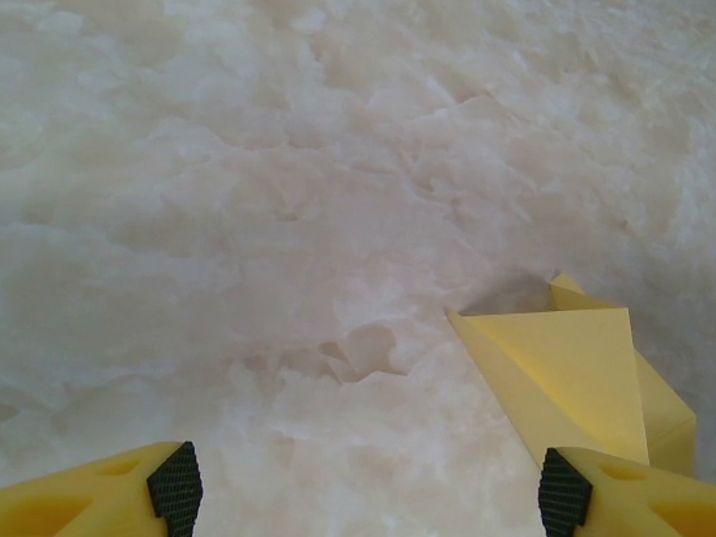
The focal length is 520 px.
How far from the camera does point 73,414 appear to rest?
0.647 feet

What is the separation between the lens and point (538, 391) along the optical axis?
9.71 inches

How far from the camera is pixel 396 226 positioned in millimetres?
283

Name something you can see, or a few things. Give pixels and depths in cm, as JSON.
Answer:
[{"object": "paper plane", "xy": [571, 371], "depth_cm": 23.6}]

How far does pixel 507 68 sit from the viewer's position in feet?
1.204

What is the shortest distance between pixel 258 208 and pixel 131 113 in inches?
2.98

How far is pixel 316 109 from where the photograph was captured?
292 millimetres

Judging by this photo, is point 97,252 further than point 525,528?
No

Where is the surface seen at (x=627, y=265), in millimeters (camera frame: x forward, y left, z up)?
(339, -180, 2)

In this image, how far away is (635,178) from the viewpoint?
376 millimetres

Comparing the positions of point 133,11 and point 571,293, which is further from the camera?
point 571,293

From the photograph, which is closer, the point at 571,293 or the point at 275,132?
the point at 275,132

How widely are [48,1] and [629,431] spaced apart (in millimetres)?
341

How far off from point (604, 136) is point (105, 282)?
34.8 centimetres

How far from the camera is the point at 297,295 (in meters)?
0.248

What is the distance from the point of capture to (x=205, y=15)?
289 millimetres

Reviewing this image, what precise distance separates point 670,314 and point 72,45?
1.264 ft

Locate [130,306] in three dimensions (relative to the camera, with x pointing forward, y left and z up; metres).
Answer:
(0.219, 0.097, -0.016)
